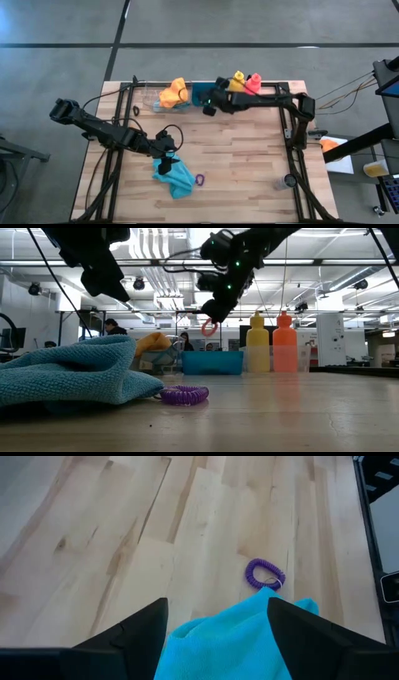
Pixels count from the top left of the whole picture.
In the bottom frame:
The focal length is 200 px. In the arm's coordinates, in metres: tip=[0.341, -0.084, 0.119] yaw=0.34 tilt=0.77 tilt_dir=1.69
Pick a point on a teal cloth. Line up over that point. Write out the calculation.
Teal cloth: at (237, 636)
Spot straight below the gripper: (189, 628)
Offset right in the image ~ 0.043 m
Offset up in the image ~ -0.009 m
Image right, in the arm's axes = (cos(yaw), sin(yaw)) = (cos(0.34), sin(0.34)) = (0.943, 0.333)
Image up, in the arm's axes = (-sin(yaw), cos(yaw)) = (-0.333, 0.943)
Move = offset right * image right + offset up * image up = 0.043 * (0.943, 0.333) + (-0.009) * (-0.333, 0.943) = (0.044, 0.006) m
Target = tip + move = (0.341, -0.084) + (0.044, 0.006) = (0.385, -0.078) m
Length of the move = sqrt(0.044**2 + 0.006**2) = 0.044 m
Lined up before moving (within 0.02 m)? 0.044 >= 0.02, so no
